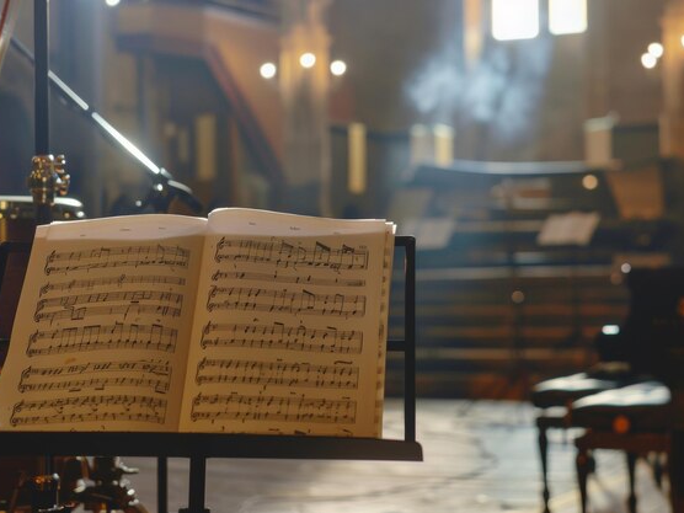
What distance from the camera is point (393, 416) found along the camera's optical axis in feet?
27.5

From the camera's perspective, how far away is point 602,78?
693 inches

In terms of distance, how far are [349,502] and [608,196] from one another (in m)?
9.76

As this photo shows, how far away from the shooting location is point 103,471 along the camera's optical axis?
126 inches

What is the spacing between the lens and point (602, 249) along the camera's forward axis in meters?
13.0

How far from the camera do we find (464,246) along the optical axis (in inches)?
522

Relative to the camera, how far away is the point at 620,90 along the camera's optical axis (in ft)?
57.0

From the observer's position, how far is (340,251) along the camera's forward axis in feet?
6.65

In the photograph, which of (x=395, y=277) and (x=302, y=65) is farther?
(x=302, y=65)

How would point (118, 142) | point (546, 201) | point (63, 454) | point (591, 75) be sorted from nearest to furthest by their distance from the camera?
point (63, 454) → point (118, 142) → point (546, 201) → point (591, 75)

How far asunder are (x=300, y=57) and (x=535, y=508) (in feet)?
41.0

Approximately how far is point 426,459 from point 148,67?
10.4 m

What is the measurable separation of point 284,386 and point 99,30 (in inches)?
316

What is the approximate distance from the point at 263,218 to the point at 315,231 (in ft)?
0.33

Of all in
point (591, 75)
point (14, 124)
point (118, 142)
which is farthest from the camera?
point (591, 75)

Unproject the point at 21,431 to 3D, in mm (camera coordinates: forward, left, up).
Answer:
(1950, 562, -307)

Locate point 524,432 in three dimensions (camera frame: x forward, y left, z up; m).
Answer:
(7.80, -1.28, -1.24)

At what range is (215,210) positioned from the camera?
2.07 meters

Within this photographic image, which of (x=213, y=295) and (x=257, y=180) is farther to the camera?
(x=257, y=180)

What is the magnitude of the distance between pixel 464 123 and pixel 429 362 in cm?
832

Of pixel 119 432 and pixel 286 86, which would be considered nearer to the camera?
pixel 119 432

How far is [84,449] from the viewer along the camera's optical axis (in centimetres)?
191

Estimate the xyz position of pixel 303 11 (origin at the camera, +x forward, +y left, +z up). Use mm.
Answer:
(16565, 578, 3654)
